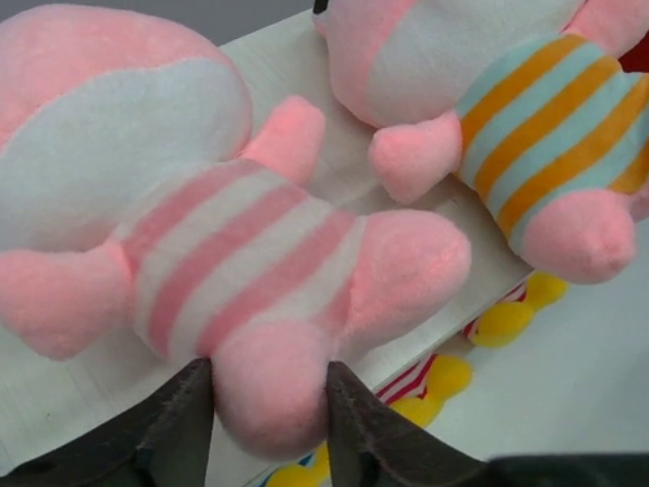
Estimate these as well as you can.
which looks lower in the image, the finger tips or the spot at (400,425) The spot at (400,425).
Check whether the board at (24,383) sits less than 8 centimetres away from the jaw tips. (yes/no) No.
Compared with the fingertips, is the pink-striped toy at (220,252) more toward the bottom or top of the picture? Top.
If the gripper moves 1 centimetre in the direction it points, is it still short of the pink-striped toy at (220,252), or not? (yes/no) Yes.
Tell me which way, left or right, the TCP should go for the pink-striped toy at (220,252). Left.
